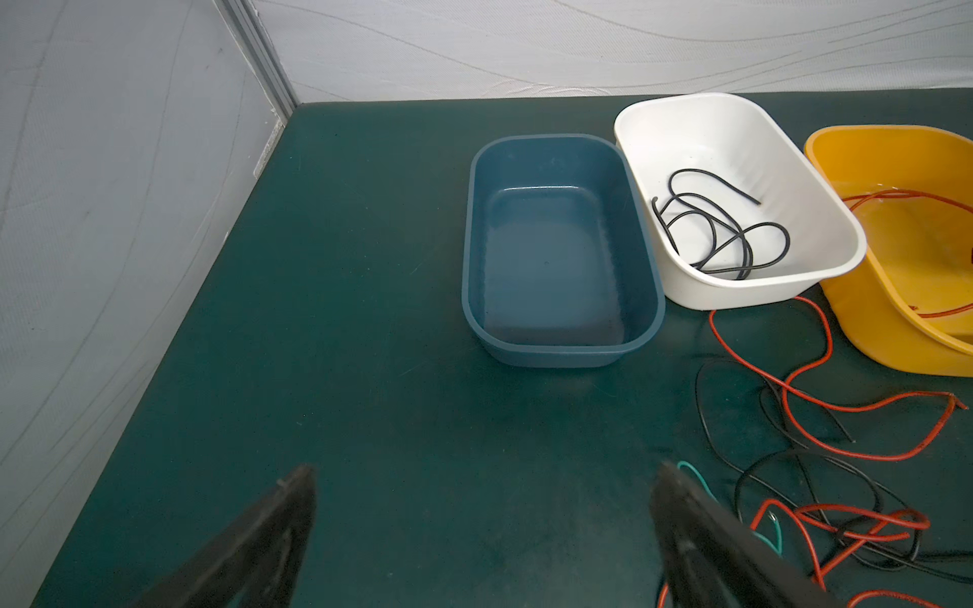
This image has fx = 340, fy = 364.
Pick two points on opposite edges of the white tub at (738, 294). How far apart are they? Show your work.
Real span ≈ 17.3 cm
Edge pixels: (642, 225), (812, 166)
Span in the image = √((812 − 642)² + (225 − 166)²) = 180 px
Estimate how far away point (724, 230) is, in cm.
37.4
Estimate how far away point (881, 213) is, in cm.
37.4
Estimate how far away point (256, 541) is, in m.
0.070
